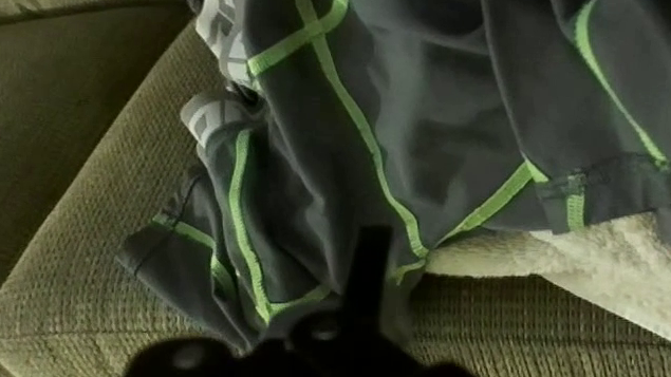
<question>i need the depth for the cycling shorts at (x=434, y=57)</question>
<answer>~263 mm</answer>
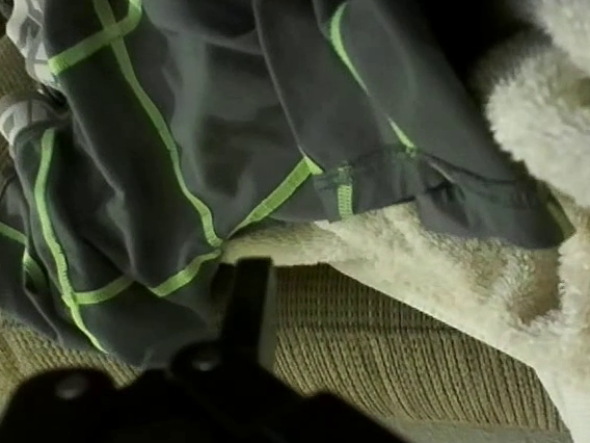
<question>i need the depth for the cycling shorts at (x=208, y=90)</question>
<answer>~299 mm</answer>
